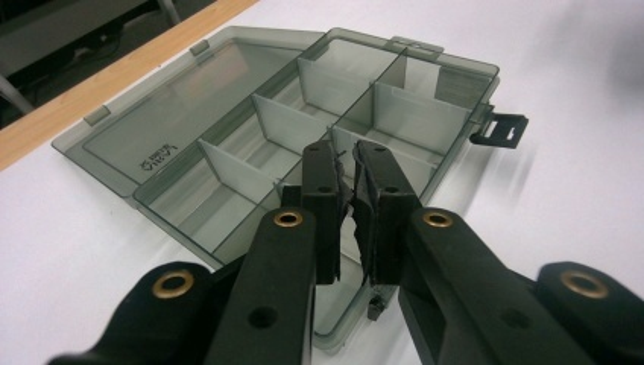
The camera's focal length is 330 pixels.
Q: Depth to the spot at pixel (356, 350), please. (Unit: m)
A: Roughly 0.155 m.
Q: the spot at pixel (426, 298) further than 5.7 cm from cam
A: Yes.
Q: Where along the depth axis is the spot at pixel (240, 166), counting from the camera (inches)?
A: Roughly 7.3 in.
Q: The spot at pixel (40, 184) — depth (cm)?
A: Roughly 24.7 cm.
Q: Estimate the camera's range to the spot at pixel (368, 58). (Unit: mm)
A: Roughly 260 mm.
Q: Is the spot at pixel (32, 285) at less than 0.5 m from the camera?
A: Yes.
